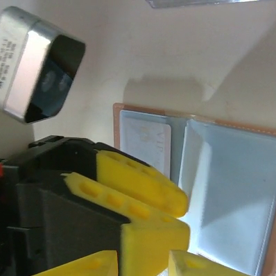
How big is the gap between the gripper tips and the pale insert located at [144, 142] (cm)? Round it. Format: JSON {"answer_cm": 14}
